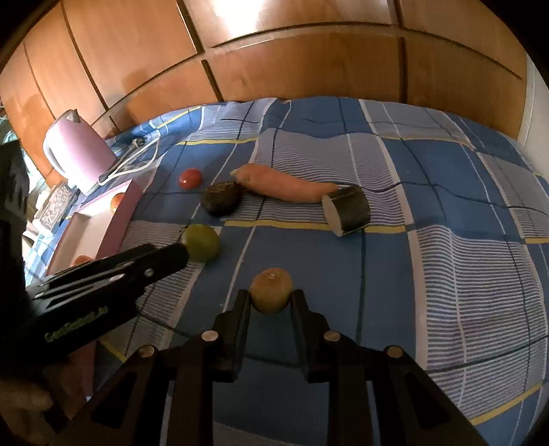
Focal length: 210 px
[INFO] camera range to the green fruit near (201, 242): 16 cm
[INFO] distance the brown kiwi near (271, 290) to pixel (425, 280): 10 cm
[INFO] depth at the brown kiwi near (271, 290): 11 cm
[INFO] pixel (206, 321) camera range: 14 cm
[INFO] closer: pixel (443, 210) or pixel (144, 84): pixel (443, 210)
